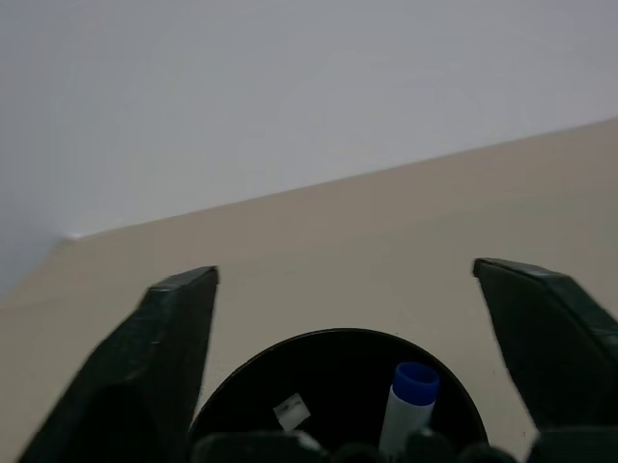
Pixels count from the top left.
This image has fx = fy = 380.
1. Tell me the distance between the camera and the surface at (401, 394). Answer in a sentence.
The camera sees the surface at (401, 394) at a depth of 16.3 cm.
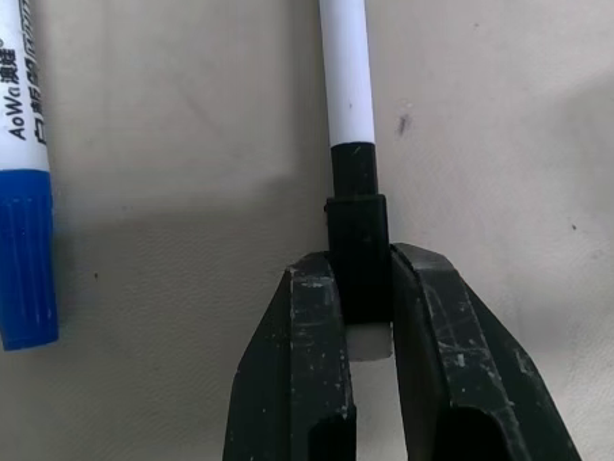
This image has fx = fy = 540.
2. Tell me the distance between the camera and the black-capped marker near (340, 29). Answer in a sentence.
The camera sees the black-capped marker near (340, 29) at a depth of 10.5 cm.
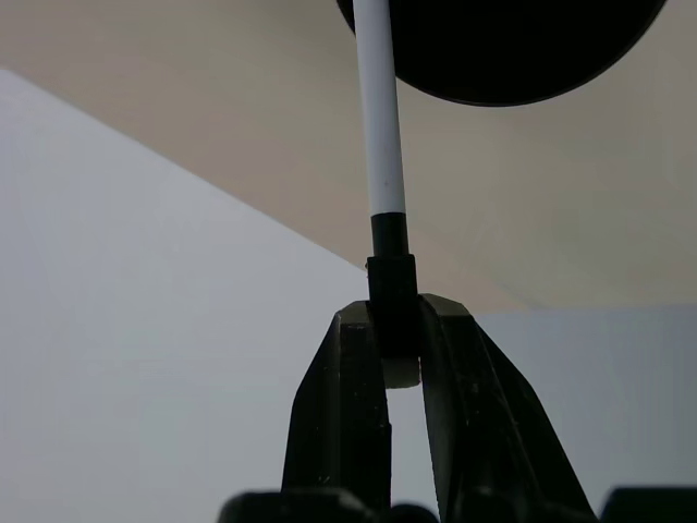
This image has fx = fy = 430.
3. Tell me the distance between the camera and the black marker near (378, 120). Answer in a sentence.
The camera sees the black marker near (378, 120) at a depth of 9.9 cm.
